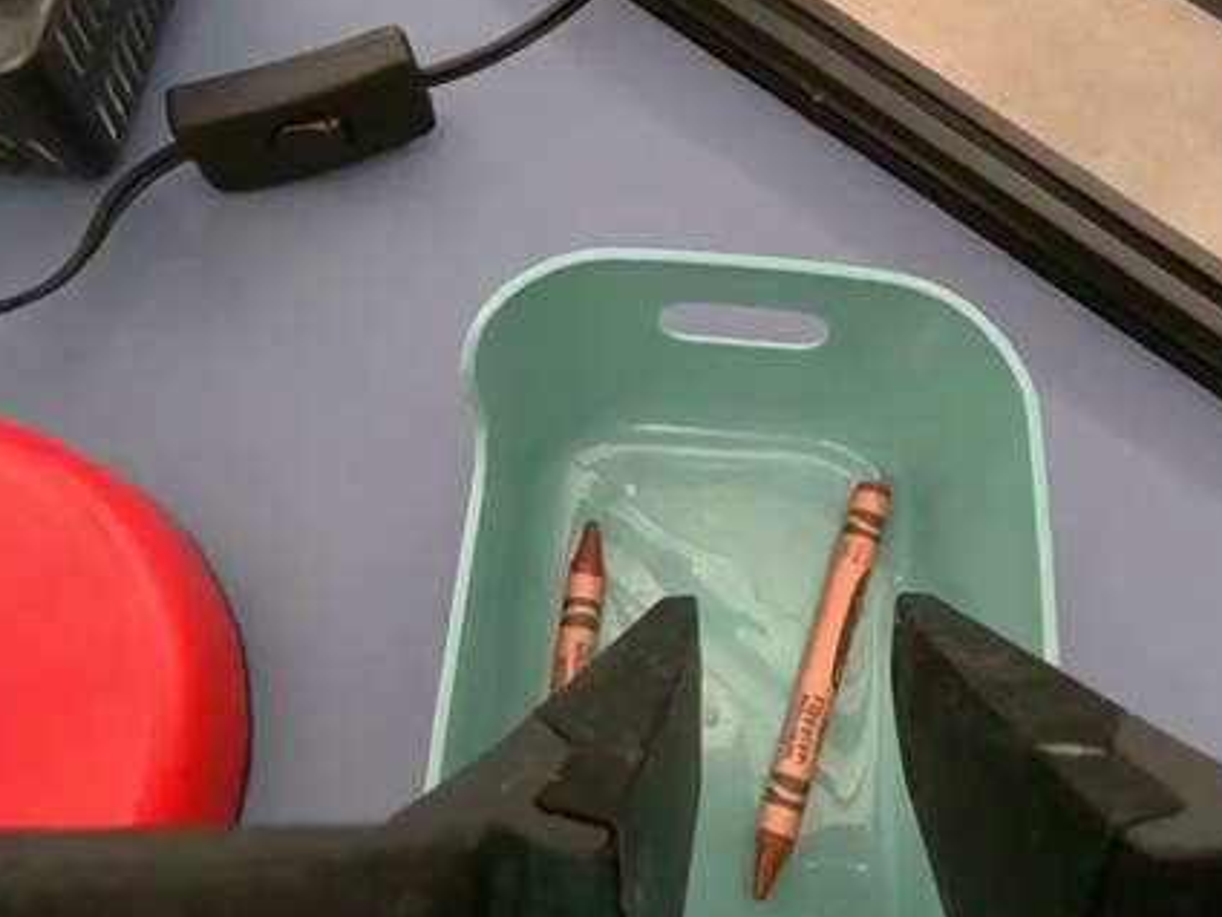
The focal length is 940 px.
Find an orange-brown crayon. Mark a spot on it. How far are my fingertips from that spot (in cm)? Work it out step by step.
Where the fingertips would meet: at (803, 656), depth ≈ 10.9 cm
Orange-brown crayon: at (866, 523), depth ≈ 21.3 cm
Forward = object depth − fingertip depth = 21.3 − 10.9 = 10.4 cm
Right of the fingertips ≈ 2.4 cm
Down from the fingertips ≈ -1.2 cm
Distance = √(forward² + right² + down²) = √(10.4² + 2.4² + (-1.2)²) = 10.7 cm
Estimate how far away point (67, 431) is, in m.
0.22
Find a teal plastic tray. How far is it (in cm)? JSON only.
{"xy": [698, 439], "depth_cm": 22.1}
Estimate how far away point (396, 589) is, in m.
0.21
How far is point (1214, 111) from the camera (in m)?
1.31
